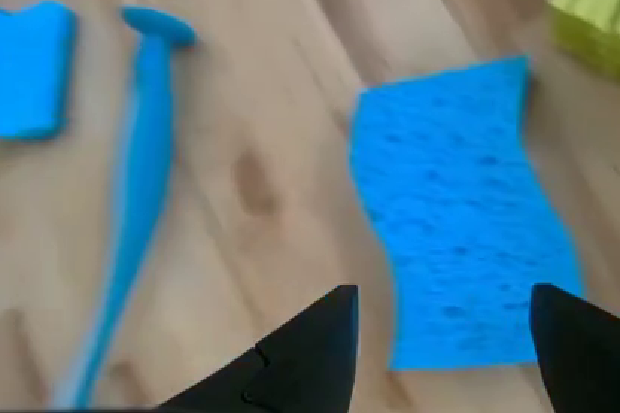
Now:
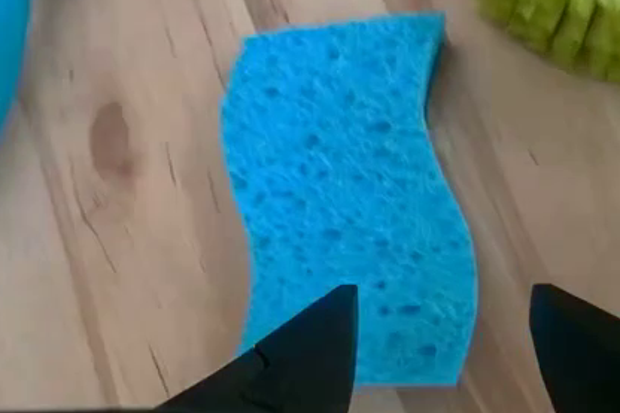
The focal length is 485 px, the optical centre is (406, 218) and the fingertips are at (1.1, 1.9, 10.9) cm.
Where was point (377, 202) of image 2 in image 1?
[492, 222]
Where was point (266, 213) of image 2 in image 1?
[402, 238]
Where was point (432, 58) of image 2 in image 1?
[523, 97]
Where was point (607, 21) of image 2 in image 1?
out of view
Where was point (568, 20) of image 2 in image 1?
out of view
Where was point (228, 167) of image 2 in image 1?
[363, 202]
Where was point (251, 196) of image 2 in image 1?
[388, 225]
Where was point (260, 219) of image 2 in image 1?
[398, 243]
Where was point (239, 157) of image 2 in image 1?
[372, 194]
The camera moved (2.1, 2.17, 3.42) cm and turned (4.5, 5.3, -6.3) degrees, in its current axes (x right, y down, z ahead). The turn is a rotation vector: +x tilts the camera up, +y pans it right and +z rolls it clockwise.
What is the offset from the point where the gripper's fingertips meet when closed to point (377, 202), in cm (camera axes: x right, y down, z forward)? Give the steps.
In image 1: (492, 222)
Lens distortion: small
With the camera's turn undone = (492, 222) rotated by (-4.5, -5.3, 6.3) degrees = (444, 267)
Parallax in x = 444 - 377 = 67 px
Pixels from centre = 444 - 406 = 38 px
Depth = (focal length * move right - pixels from centre * move ahead) / parallax = (485 * 2.1 - 38 * 3.42) / 67 = (1018.5 - 129.96) / 67 = 888.54 / 67 = 13.3 cm
Right of the camera = (x - centre x) * depth / focal length = (377 - 406) * 13.3 / 485 = -0.8 cm
Down from the camera = (y - centre y) * depth / focal length = (202 - 218) * 13.3 / 485 = -0.4 cm
Offset = (right, down, depth) - fingertips = (-0.8, -0.4, 13.3) - (1.1, 1.9, 10.9) = (-1.9, -2.3, 2.4) cm
If I closed now, would that point be between the fingertips? no
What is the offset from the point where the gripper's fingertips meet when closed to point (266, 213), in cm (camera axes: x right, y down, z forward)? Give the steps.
In image 1: (402, 238)
Lens distortion: small
With the camera's turn undone = (402, 238) rotated by (-4.5, -5.3, 6.3) degrees = (353, 273)
Parallax in x = 353 - 266 = 87 px
Pixels from centre = 353 - 406 = -53 px
Depth = (focal length * move right - pixels from centre * move ahead) / parallax = (485 * 2.1 - (-53) * 3.42) / 87 = (1018.5 - (-181.26)) / 87 = 1199.76 / 87 = 13.8 cm
Right of the camera = (x - centre x) * depth / focal length = (266 - 406) * 13.8 / 485 = -4.0 cm
Down from the camera = (y - centre y) * depth / focal length = (213 - 218) * 13.8 / 485 = -0.1 cm
Offset = (right, down, depth) - fingertips = (-4.0, -0.1, 13.8) - (1.1, 1.9, 10.9) = (-5.1, -2.0, 2.9) cm
If I closed now, would that point be between the fingertips? no
